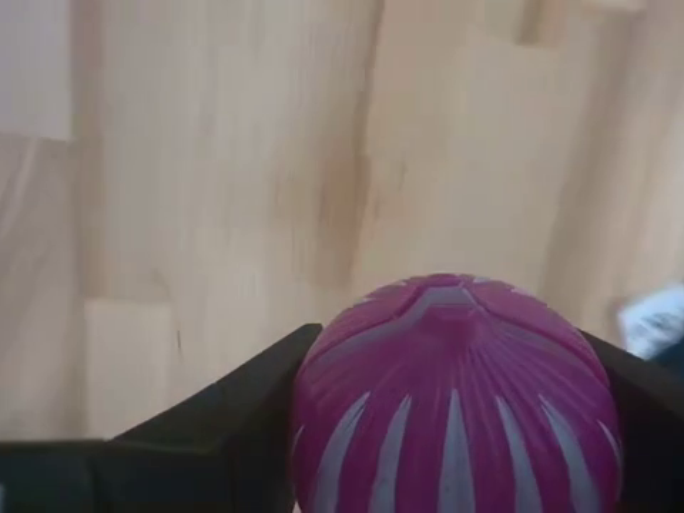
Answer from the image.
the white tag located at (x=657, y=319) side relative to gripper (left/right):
right
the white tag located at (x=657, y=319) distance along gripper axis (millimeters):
149
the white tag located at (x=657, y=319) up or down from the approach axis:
down
